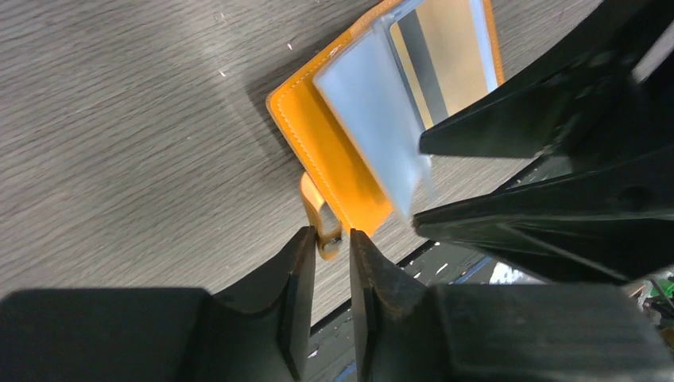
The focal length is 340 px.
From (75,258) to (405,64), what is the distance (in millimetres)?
184

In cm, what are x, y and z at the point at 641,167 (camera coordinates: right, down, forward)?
(8.9, -0.7, 10.0)

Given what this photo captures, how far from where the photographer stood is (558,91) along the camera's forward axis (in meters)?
0.142

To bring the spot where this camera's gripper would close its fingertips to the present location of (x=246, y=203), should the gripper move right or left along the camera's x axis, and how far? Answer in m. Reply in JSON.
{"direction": "left", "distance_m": 0.045}

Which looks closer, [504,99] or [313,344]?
[504,99]

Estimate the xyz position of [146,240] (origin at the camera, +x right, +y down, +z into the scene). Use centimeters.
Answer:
(-9.1, 2.3, 16.4)

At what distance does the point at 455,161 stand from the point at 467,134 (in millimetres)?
86

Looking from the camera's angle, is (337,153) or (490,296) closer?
(490,296)

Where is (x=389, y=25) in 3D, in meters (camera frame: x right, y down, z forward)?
(0.027, -0.084, 0.173)

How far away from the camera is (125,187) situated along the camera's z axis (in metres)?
0.150

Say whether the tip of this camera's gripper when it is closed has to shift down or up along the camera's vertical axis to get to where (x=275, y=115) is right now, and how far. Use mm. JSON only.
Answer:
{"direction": "up", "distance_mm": 52}

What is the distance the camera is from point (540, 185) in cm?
12.4

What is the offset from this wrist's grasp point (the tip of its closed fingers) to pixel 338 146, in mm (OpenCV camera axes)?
(4, -41, 20)

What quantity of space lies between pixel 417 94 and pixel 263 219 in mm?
111

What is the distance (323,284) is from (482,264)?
0.172m

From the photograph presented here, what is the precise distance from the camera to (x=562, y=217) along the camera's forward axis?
11.4 centimetres

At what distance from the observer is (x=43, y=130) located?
129mm

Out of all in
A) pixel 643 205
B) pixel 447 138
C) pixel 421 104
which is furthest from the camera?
pixel 421 104

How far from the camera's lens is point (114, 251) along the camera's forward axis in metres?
0.158

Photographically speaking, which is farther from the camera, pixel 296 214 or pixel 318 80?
pixel 296 214

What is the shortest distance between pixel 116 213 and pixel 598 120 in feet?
0.720

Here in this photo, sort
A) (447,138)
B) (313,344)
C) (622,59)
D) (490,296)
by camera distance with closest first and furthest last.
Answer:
(490,296) < (622,59) < (447,138) < (313,344)

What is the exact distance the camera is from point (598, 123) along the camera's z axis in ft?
0.501

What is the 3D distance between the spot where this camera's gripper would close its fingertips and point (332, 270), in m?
0.090

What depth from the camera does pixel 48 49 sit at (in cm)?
12.2

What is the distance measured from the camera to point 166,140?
0.498 ft

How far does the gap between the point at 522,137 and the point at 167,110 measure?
16.6cm
